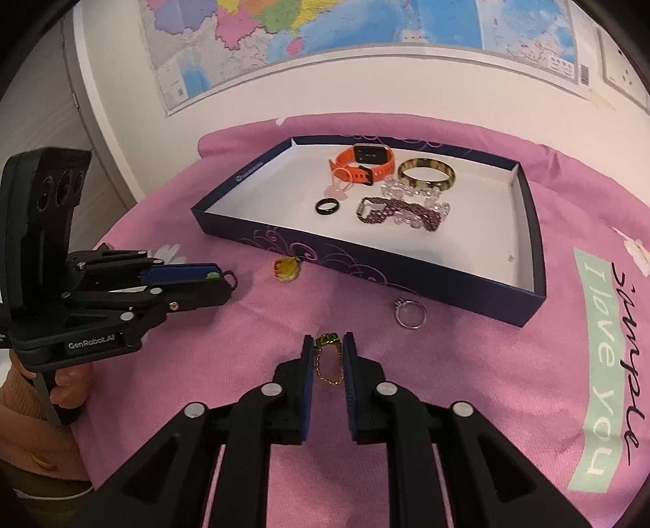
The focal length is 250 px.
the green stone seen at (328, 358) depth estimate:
13.4 centimetres
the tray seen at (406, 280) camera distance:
14.2 centimetres
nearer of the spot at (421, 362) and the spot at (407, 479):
the spot at (407, 479)
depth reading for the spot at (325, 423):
10.9 centimetres
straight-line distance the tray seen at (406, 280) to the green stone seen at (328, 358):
6.3 centimetres
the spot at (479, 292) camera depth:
11.7 centimetres
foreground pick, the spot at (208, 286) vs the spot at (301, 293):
the spot at (208, 286)
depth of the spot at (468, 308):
13.1 centimetres
